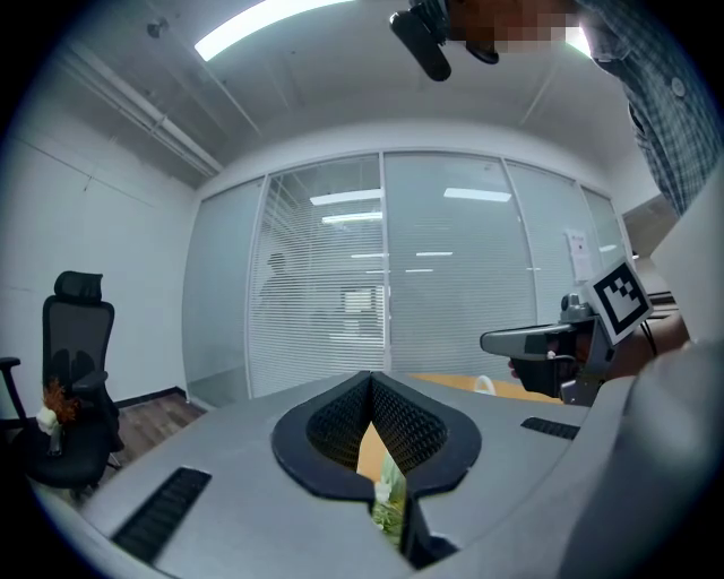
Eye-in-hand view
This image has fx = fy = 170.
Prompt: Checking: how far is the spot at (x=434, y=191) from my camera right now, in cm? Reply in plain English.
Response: The z-distance from the camera to the spot at (x=434, y=191) is 111.3 centimetres.

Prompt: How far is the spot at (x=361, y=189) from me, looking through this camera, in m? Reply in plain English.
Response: The camera sees the spot at (x=361, y=189) at a depth of 1.189 metres.

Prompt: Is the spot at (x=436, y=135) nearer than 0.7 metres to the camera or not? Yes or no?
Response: no

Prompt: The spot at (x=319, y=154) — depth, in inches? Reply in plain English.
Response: The spot at (x=319, y=154) sits 50.5 inches from the camera.

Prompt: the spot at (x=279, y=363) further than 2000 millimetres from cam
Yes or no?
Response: no

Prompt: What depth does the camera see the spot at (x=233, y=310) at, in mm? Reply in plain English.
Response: The spot at (x=233, y=310) has a depth from the camera of 1203 millimetres.

